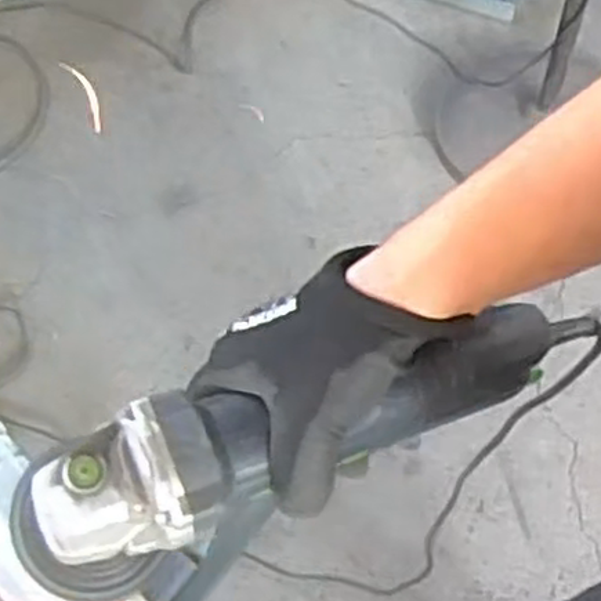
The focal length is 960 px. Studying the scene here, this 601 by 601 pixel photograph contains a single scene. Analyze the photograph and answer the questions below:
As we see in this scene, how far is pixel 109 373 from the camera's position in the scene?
4.878 feet

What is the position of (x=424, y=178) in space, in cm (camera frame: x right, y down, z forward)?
(21.6, -21.2, 170.6)

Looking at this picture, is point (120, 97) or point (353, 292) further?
point (120, 97)

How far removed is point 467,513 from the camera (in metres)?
1.408

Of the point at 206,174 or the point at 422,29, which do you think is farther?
the point at 422,29

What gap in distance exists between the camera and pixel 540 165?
16.46 inches

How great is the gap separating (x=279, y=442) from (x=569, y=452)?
111.3 centimetres

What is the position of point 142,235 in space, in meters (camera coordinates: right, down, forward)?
(-0.279, -0.115, 1.691)

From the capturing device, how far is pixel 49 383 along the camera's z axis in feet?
4.802

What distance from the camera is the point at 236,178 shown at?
1.725 metres

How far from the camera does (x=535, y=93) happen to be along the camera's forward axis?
1734mm

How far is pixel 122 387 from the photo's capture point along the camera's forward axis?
1478 mm

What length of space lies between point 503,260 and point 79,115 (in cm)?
153.0

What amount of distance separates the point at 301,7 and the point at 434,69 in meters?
0.317

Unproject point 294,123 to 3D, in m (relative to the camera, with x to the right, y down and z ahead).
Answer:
(-0.011, -0.330, 1.811)

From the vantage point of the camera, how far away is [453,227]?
428mm

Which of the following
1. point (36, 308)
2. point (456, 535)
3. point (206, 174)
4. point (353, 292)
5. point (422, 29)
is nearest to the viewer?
point (353, 292)

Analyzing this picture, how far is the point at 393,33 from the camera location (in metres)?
1.925

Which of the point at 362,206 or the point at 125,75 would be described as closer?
the point at 362,206

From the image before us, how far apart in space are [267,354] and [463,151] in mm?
1348

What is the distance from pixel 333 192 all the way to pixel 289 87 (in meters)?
0.281

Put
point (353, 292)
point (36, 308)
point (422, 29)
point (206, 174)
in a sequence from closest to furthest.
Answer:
1. point (353, 292)
2. point (36, 308)
3. point (206, 174)
4. point (422, 29)

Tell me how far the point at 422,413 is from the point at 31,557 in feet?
0.723
